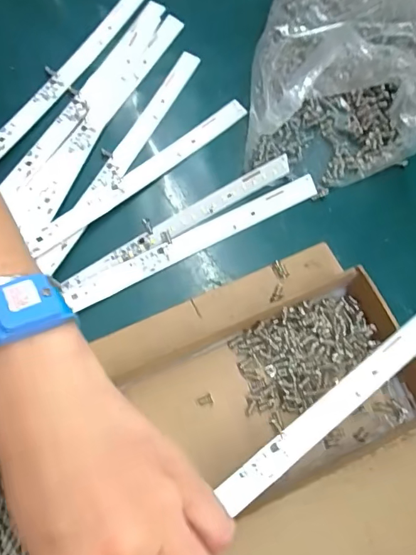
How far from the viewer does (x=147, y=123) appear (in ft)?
1.297

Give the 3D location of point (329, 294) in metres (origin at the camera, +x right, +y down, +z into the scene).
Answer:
(0.092, 0.014, 0.348)

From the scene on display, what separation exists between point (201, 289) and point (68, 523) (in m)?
0.207

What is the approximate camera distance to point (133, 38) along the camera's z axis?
0.420 metres

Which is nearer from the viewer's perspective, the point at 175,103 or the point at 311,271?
the point at 311,271

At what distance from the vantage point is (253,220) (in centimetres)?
37.1

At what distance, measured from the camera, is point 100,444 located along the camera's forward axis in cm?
18.9

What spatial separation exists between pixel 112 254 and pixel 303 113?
0.703ft

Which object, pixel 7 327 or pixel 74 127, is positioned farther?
pixel 74 127

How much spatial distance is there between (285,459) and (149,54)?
1.224 feet

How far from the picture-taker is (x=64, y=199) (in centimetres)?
35.1

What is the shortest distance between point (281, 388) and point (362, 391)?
0.054 meters

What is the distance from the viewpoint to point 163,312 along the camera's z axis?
0.333m

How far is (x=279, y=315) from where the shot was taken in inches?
13.13

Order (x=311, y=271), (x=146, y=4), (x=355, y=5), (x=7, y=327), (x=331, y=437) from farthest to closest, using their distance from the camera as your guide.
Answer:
(x=146, y=4) > (x=355, y=5) > (x=311, y=271) > (x=331, y=437) > (x=7, y=327)

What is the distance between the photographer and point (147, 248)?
13.55 inches

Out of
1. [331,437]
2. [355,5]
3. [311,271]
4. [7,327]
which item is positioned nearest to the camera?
[7,327]

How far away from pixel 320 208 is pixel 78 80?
0.247 metres

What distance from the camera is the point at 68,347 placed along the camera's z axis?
20.8cm

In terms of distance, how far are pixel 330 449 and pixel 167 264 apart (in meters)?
0.180

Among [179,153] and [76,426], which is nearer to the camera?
[76,426]

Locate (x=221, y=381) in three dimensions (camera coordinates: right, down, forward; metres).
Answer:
(0.009, 0.076, 0.317)

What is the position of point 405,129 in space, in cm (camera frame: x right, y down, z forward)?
(16.5, -12.4, 39.6)
